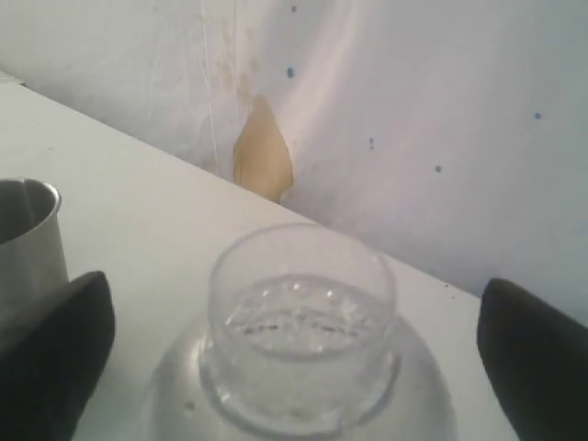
For pixel x=366, y=256 versus pixel x=83, y=350, closer to the camera is pixel x=83, y=350.
Depth comparison of pixel x=290, y=254 and pixel x=531, y=339: the farther is pixel x=290, y=254.
Pixel x=366, y=256 lies at a distance from pixel x=294, y=345 of about 0.141 m.
Of pixel x=16, y=309 and pixel x=291, y=267, the more distant from the viewpoint is pixel x=291, y=267.
Seen from the camera, pixel x=294, y=345 lies at a depth of 0.346 m.
